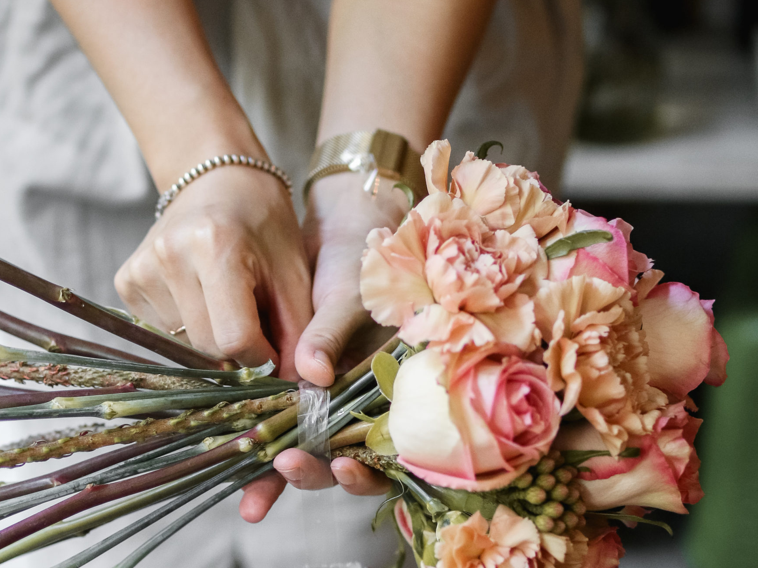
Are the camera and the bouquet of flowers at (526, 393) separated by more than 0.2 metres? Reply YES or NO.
YES
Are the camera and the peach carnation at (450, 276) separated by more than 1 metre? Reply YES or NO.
NO
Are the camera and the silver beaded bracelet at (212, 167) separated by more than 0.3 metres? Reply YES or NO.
YES
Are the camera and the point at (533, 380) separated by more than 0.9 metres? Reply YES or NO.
NO
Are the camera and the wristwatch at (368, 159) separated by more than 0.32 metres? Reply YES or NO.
YES
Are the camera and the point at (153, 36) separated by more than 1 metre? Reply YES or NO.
NO
